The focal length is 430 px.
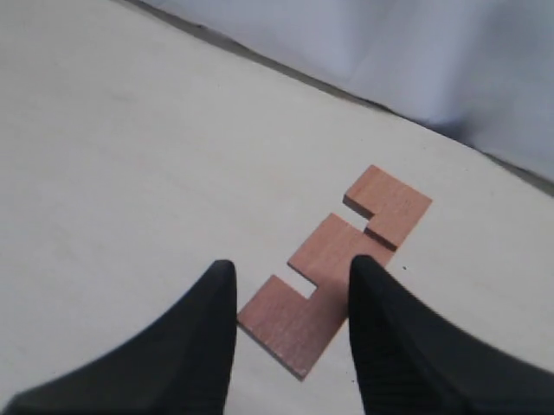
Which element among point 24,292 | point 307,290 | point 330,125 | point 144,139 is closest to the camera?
point 24,292

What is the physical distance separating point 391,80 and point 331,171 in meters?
0.083

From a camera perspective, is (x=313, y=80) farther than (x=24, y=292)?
Yes

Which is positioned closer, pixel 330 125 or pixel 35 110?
pixel 35 110

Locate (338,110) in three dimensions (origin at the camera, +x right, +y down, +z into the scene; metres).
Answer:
(0.056, -0.073, 0.383)

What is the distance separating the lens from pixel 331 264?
5.34 inches

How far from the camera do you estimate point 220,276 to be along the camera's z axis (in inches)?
4.09

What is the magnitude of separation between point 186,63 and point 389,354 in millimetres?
336

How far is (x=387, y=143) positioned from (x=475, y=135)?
0.070 m

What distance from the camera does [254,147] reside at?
0.329 metres

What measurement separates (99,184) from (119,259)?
5.5 cm

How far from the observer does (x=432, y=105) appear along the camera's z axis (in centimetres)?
34.1

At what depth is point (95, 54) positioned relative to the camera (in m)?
0.347

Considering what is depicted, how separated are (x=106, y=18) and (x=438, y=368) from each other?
40.2cm

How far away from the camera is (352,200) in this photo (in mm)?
151

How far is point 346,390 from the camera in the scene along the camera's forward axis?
236mm

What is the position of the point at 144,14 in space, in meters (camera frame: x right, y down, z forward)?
(-0.121, -0.163, 0.396)

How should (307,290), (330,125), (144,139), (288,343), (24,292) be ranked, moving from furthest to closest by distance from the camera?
(330,125) > (144,139) > (307,290) > (24,292) > (288,343)

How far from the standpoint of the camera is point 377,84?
336mm

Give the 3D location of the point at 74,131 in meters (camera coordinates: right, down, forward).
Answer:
(-0.137, -0.040, 0.292)

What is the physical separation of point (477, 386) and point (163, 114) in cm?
30.3

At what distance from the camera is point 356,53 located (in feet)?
1.044

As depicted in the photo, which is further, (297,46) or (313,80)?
(313,80)
